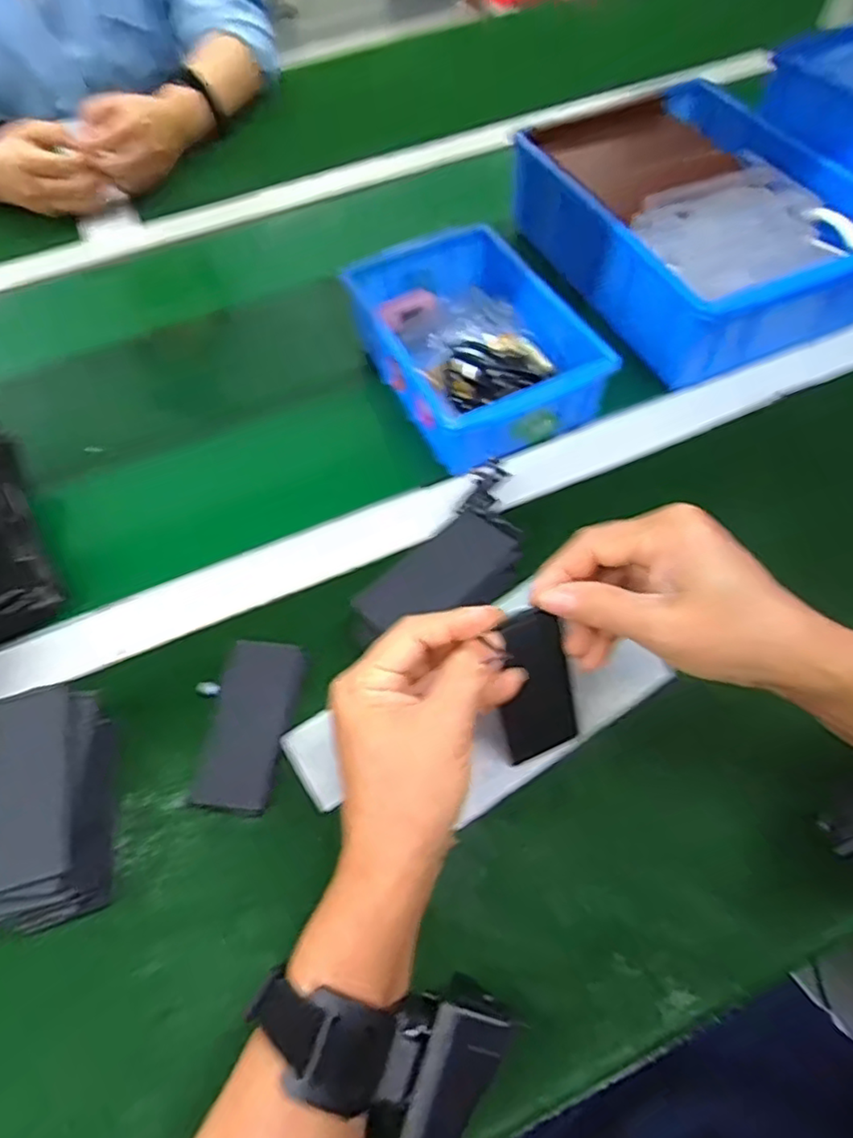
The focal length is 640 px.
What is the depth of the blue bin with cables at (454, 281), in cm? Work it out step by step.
Edges: (411, 241), (548, 440)
Actual span ≈ 18.9 cm
Span in the image = √((548 − 411)² + (440 − 241)²) = 242 px
Distance = focal length × actual span / span in the image = 640 × 18.9 / 242 = 50.0 cm
